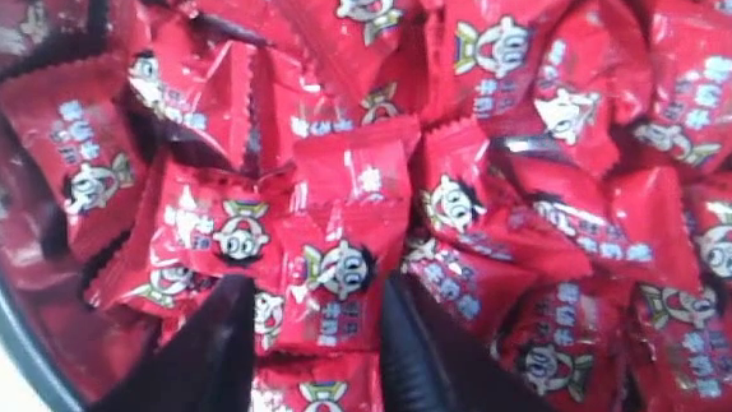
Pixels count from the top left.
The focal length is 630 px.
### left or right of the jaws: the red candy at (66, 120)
left

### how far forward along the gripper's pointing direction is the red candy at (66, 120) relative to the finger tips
0.035 m

